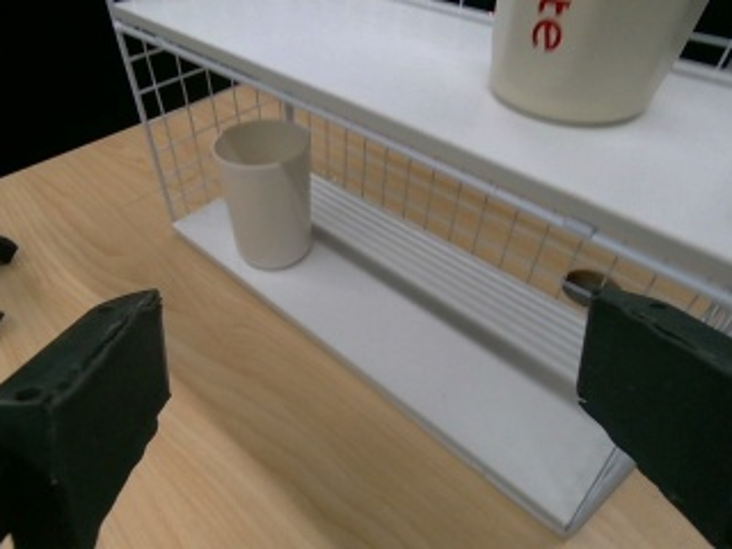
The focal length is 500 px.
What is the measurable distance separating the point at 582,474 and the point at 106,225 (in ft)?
1.487

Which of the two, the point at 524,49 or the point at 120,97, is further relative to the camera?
the point at 120,97

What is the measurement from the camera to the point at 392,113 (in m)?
0.221

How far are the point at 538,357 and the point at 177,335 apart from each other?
27.0 centimetres

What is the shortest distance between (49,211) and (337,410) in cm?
37.6

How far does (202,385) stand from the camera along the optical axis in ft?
1.139

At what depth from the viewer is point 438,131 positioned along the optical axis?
211mm

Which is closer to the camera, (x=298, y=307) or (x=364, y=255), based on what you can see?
(x=298, y=307)

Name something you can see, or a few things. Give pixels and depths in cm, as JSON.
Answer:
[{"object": "small beige cup", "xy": [266, 193], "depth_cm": 36.0}]

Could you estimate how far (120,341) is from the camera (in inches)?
2.81

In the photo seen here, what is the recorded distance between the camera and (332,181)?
21.04 inches

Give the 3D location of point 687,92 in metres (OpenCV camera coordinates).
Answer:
(0.150, -0.086, 0.244)

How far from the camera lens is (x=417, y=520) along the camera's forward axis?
0.955 feet

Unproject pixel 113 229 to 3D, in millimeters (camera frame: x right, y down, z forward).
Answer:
(-248, -44, 469)

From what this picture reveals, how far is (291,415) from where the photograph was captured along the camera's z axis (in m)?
0.335

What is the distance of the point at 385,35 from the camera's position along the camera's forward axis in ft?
0.954

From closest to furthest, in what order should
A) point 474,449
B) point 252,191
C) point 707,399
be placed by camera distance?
1. point 707,399
2. point 474,449
3. point 252,191

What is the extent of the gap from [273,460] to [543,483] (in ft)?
0.532
